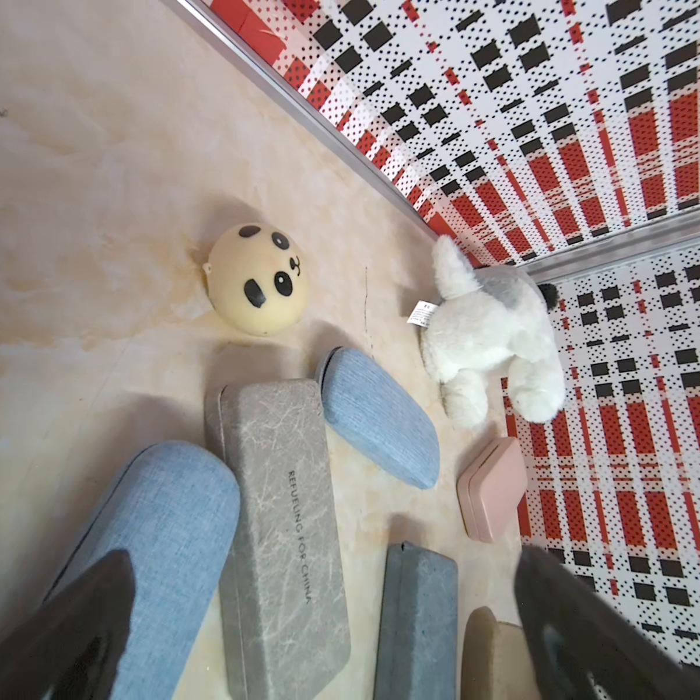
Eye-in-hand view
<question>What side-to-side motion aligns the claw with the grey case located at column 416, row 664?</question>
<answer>Right: 2.6 inches.</answer>
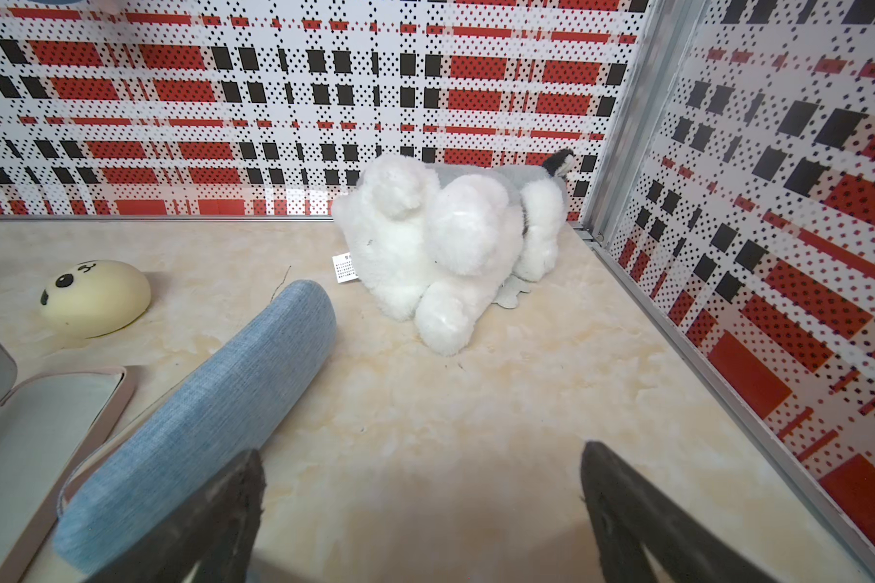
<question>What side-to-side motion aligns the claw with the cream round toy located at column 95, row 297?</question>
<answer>Left: 10.5 inches.</answer>
